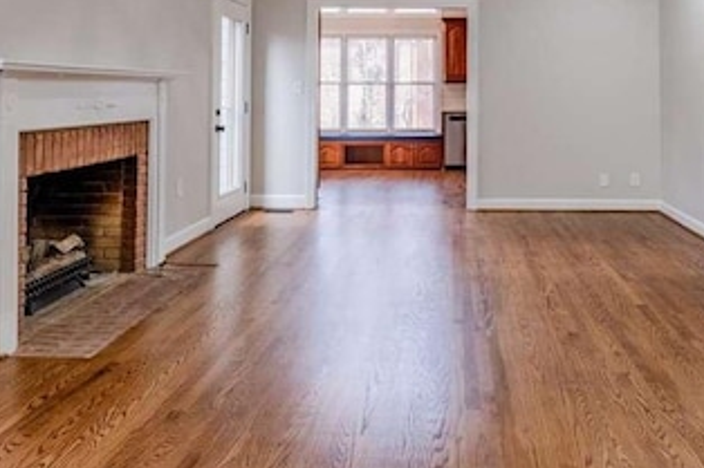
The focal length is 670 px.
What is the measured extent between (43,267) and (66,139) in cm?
75

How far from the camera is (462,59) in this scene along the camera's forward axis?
1041 cm

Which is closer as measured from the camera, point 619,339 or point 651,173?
point 619,339

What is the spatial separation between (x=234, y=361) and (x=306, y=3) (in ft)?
14.8

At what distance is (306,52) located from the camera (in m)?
6.62

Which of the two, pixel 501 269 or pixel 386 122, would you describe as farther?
pixel 386 122

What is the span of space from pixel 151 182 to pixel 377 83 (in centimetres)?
713

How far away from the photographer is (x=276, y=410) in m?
2.55

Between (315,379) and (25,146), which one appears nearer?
(315,379)

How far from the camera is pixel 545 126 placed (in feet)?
21.1

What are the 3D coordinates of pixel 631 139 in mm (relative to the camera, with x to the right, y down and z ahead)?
(2787, -928, 6288)

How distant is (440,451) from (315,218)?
14.3 feet

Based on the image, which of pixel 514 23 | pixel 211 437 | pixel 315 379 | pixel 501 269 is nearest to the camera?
pixel 211 437

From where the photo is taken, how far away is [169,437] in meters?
2.39

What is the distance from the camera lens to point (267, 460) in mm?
2212

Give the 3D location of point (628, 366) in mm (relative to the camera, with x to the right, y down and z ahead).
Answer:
(1168, 551, 2765)

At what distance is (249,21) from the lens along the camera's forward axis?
6578mm

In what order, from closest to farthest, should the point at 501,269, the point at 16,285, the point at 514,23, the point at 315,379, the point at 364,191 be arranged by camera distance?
the point at 315,379
the point at 16,285
the point at 501,269
the point at 514,23
the point at 364,191

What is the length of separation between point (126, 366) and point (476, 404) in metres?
1.47

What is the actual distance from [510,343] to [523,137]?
12.6 feet

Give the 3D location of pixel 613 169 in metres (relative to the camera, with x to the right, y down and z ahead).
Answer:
(2.62, -0.64, 6.37)

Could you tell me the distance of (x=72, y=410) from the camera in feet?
8.67

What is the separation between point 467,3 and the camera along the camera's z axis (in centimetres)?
629
